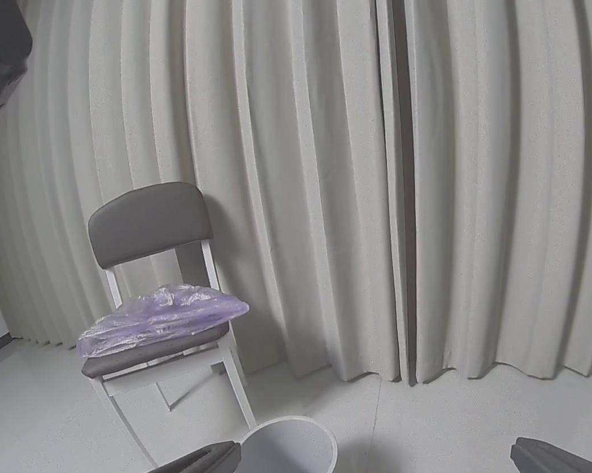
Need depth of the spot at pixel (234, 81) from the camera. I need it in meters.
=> 1.041
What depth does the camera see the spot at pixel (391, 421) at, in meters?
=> 0.758
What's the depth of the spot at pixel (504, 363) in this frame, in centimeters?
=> 83.5
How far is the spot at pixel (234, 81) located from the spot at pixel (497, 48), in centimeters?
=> 84.8
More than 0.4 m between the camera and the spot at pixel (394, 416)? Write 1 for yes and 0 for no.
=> 1
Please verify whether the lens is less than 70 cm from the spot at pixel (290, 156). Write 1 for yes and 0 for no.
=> 0
